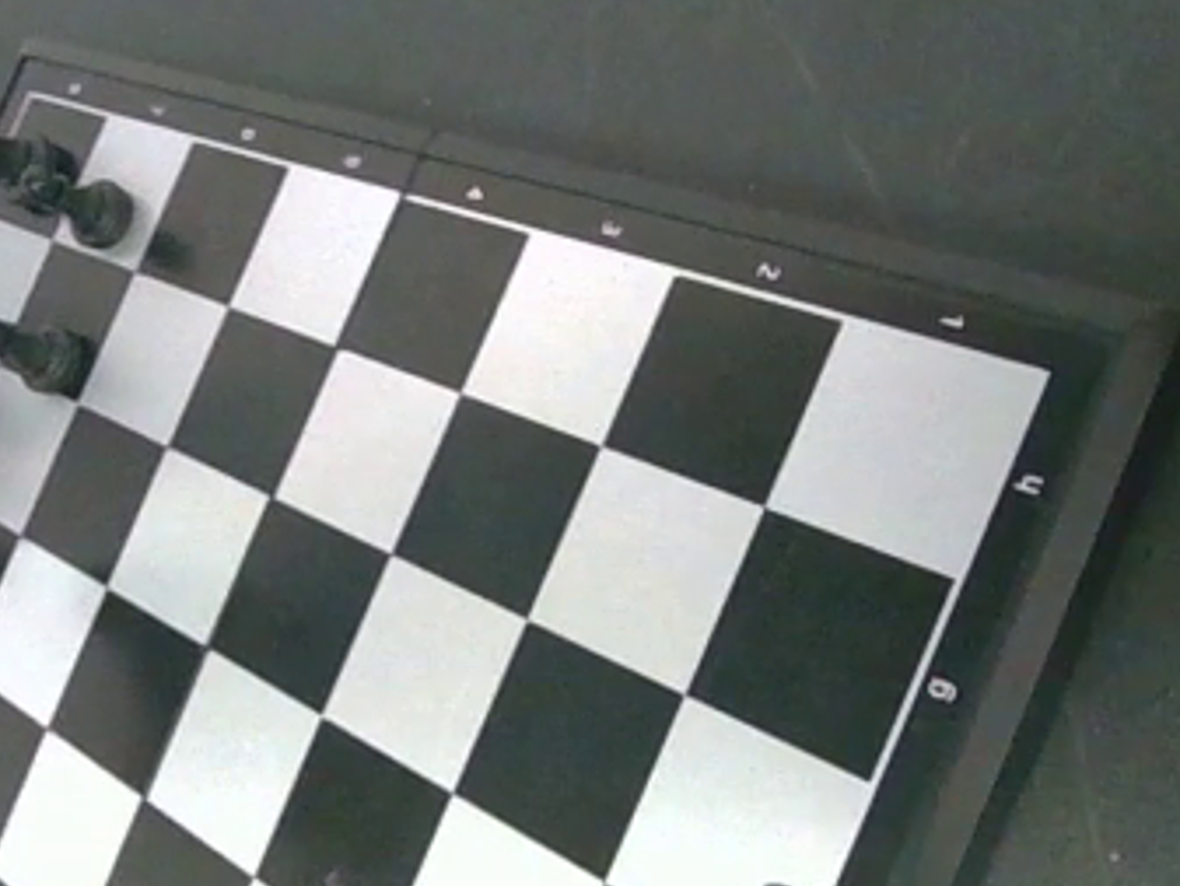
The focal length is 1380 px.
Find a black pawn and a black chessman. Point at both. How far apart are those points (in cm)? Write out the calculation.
Black pawn: pixel (99, 208), depth ≈ 29.8 cm
Black chessman: pixel (54, 362), depth ≈ 29.8 cm
Difference across the image ≈ 3.5 cm
Depth difference = 29.8 - 29.8 = 0.0 cm
Straight-line distance = √(difference across the image² + depth difference²) = √(3.5² + 0.0²) = 3.5 cm
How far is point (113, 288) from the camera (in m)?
0.301
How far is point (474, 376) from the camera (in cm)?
24.6
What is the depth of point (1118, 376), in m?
0.191
